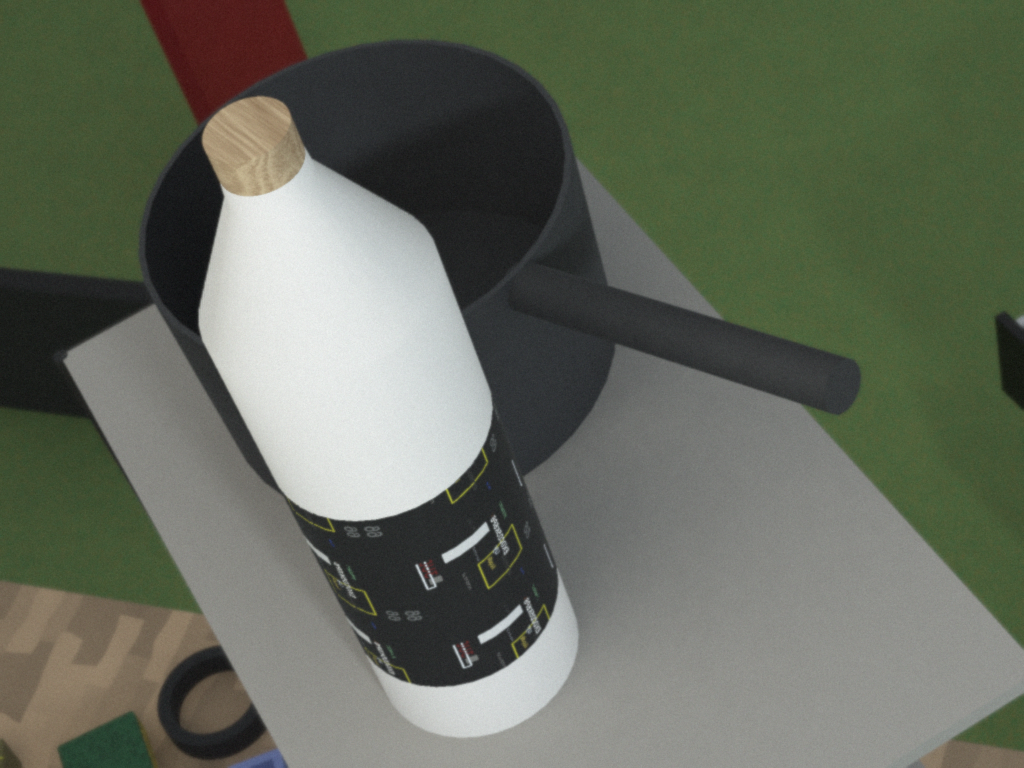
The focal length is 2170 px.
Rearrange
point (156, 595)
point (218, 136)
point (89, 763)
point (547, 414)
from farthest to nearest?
1. point (156, 595)
2. point (89, 763)
3. point (547, 414)
4. point (218, 136)

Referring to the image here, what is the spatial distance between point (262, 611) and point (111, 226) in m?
2.589

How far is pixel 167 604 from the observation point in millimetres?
2959

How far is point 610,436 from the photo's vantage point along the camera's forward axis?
991 mm

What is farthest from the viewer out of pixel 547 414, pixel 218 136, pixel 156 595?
pixel 156 595

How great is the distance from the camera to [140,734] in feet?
5.993

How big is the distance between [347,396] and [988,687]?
29.9cm

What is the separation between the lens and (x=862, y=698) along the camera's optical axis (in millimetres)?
874

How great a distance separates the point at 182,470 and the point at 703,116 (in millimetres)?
2374

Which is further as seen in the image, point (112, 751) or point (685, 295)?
point (112, 751)

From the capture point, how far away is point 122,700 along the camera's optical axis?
1.891 meters

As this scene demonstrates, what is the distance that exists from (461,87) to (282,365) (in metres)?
0.333

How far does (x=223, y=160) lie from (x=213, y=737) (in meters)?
1.188

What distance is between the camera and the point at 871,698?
0.873 metres

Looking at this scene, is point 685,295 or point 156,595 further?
point 156,595

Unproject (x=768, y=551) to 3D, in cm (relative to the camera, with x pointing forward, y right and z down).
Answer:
(93.0, 11.0, 7.2)

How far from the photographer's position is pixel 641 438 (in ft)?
3.236

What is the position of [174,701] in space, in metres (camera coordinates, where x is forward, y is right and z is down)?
(1.858, -0.289, 0.272)

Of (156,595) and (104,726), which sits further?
(156,595)

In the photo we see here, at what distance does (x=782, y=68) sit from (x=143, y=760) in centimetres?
188.4

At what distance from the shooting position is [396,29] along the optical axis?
363.3 cm

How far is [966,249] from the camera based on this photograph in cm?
303.2

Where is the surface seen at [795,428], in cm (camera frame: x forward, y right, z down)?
(96.9, 12.7, 2.0)
